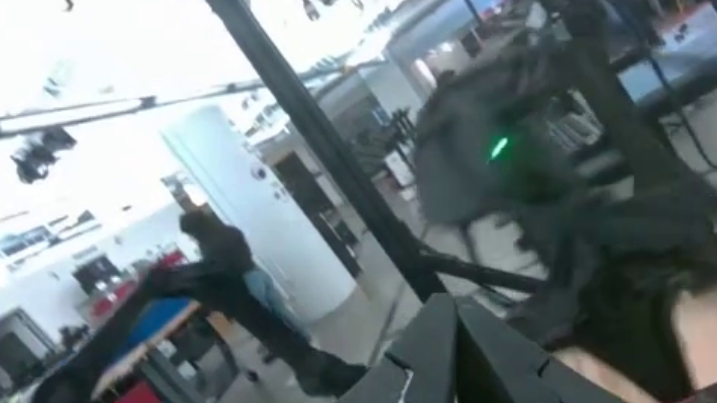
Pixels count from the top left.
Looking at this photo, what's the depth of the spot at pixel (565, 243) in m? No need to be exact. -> Roughly 0.3 metres.
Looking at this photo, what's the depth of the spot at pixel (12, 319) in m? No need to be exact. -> Roughly 4.3 metres.
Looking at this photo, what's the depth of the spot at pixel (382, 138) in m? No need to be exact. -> Roughly 4.9 metres.
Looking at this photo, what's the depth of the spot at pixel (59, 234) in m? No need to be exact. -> Roughly 4.5 metres.
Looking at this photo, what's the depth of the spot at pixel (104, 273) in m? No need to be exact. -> Roughly 4.6 metres.
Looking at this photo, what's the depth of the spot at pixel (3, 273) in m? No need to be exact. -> Roughly 4.4 metres.
